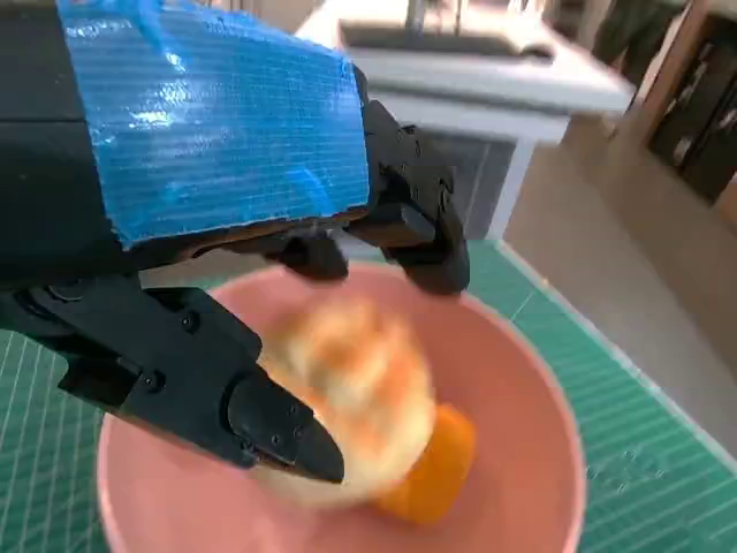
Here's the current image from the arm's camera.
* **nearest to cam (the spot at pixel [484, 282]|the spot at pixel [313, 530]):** The spot at pixel [313, 530]
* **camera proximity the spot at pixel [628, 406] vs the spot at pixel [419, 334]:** The spot at pixel [419, 334]
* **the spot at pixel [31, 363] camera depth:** 11.9 in
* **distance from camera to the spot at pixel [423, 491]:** 8.9 in
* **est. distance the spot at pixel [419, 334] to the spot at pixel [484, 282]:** 6.7 in
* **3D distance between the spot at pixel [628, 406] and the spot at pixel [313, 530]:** 9.4 in
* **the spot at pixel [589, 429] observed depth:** 12.0 in
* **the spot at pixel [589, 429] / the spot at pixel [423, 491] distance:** 5.7 in
